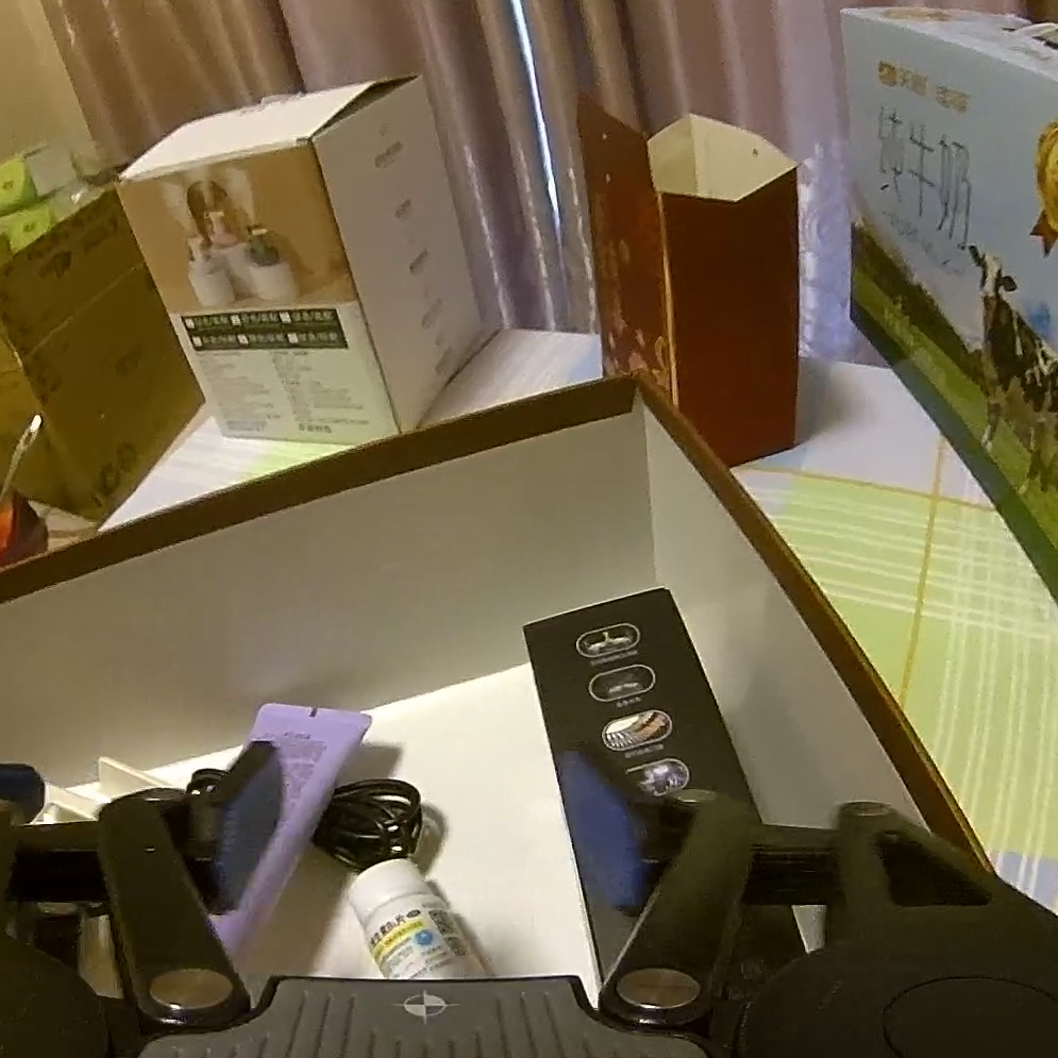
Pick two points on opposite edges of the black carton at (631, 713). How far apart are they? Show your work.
True size ≈ 4.3 cm
Opposite edges: (549, 736), (712, 692)
Size in the image = √((712 − 549)² + (736 − 692)²) = 169 px
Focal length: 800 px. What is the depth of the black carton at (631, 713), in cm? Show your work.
Depth = focal length × true size ÷ size in the image = 800 × 4.3 ÷ 169 = 20.4 cm
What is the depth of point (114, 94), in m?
1.425
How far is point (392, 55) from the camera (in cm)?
115.4
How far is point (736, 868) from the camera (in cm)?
7.7
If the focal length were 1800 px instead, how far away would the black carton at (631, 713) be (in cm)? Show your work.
Depth = focal length × true size ÷ size in the image = 1800 × 4.3 ÷ 169 = 45.8 cm
